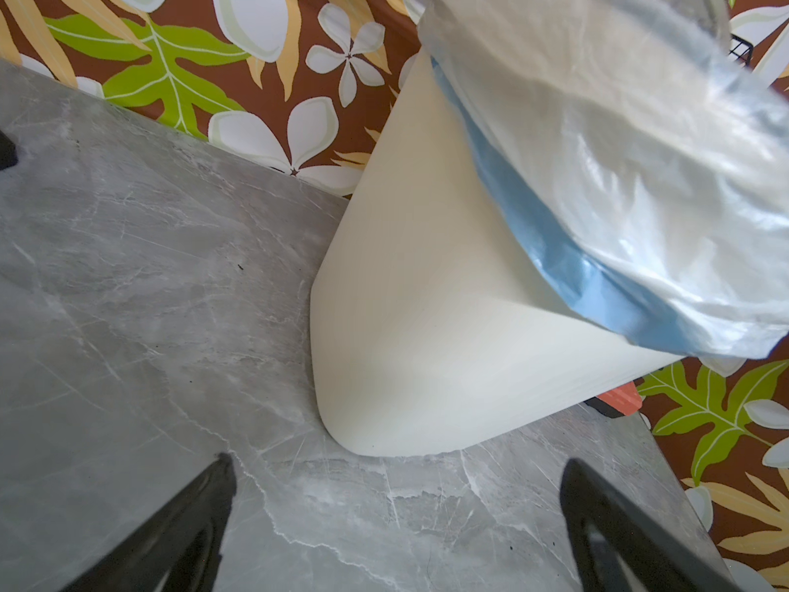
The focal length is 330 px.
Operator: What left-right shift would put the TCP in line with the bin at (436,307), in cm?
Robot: 2.0 cm to the right
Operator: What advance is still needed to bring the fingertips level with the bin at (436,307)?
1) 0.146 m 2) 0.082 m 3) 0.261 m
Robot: 2)
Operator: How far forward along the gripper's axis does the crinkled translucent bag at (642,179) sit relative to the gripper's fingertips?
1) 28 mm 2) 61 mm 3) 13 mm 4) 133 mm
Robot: 1)
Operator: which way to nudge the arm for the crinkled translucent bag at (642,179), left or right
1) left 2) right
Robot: 2)
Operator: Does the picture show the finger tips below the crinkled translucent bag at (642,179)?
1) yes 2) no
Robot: 1)
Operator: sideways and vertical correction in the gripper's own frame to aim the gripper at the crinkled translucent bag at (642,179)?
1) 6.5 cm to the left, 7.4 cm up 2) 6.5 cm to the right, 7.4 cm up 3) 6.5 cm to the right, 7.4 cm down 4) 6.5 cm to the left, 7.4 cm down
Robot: 2)
